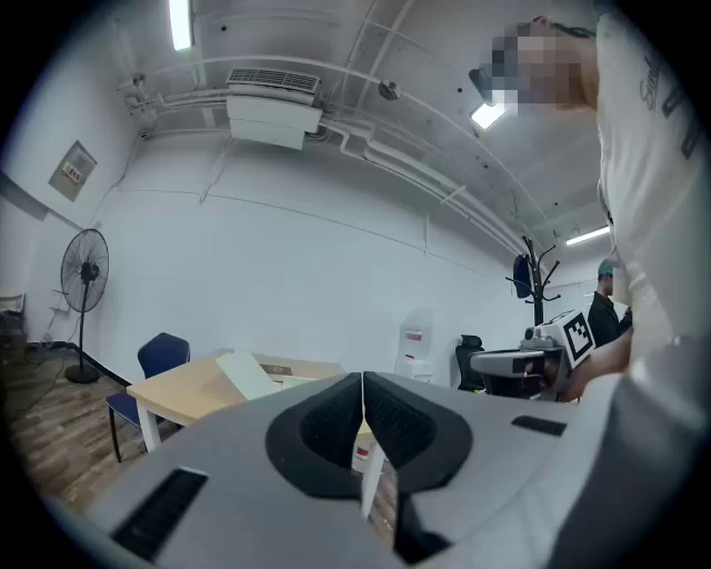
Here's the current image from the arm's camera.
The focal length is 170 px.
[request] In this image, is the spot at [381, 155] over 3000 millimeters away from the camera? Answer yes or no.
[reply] No
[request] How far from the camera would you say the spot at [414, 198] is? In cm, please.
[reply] 217.0 centimeters
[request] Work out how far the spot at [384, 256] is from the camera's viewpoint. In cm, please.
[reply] 179.7 centimeters
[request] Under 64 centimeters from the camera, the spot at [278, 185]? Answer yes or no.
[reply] No
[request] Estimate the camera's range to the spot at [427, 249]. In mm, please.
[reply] 2034 millimeters
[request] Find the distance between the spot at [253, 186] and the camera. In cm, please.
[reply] 145.2 centimeters
